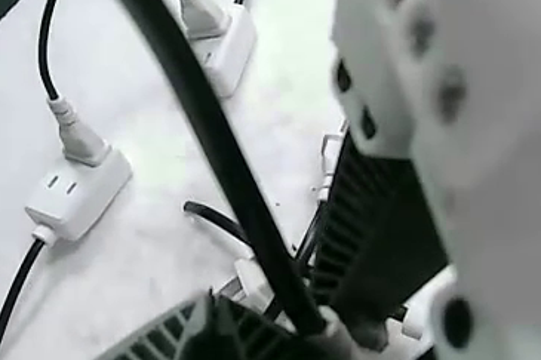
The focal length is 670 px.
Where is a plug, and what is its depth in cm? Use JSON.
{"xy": [73, 196], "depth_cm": 31.3}
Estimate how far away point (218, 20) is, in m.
0.331
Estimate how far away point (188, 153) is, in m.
0.323
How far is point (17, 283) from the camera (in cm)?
31.4
